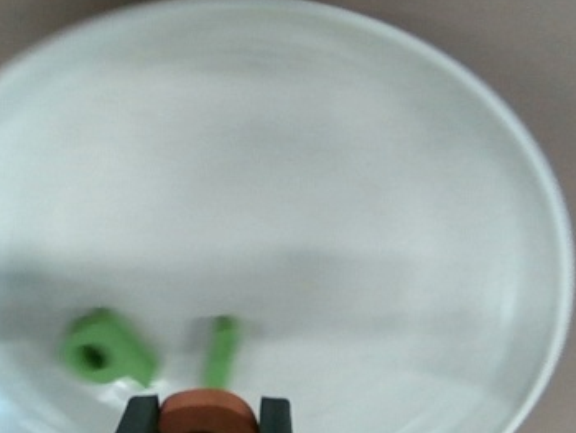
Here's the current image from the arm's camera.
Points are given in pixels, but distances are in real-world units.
### dist the spot at <102, 369> to the spot at <422, 144>? Roughly is fine. Tell me briefly.
13 centimetres

### Guess how far the spot at <96, 237> is from the lens. Roughly is fine. Tell me briefly.
20 centimetres, roughly.

### From where this photo was taken, how far away is the spot at <148, 330>? Roughly is fine. Tell me briefly.
Close to 22 centimetres.

### Guess how far the spot at <102, 369> is from the lens. Roughly is fine. Tell me briefly.
About 22 centimetres.

### Tell me if the spot at <422, 144> is beyond 10 centimetres from the camera.
Yes

### What's the straight distance from the spot at <410, 247> over to the spot at <397, 190>? Roughly is fine. Tell me briefly.
The distance is about 2 centimetres.

### Guess how far the spot at <397, 190> is from the lens. Roughly is fine. Tell me briefly.
Roughly 20 centimetres from the viewpoint.

